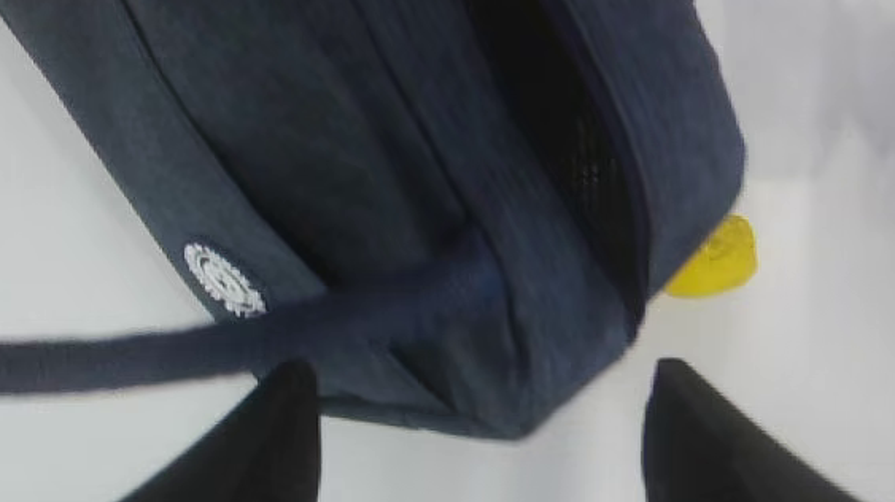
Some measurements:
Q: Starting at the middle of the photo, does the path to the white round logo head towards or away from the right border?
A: Away from.
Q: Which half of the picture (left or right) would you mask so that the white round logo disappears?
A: Left.
